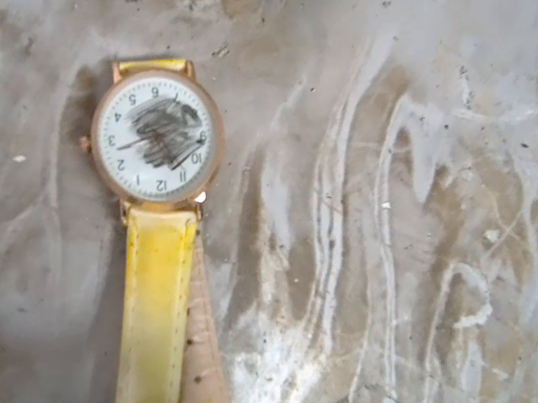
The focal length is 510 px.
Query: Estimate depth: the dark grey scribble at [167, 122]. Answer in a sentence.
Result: In this image, the depth of the dark grey scribble at [167, 122] is roughly 12.1 cm.
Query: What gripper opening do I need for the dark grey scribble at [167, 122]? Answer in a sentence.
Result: A gripper closing on the dark grey scribble at [167, 122] needs an opening of about 1.5 cm.
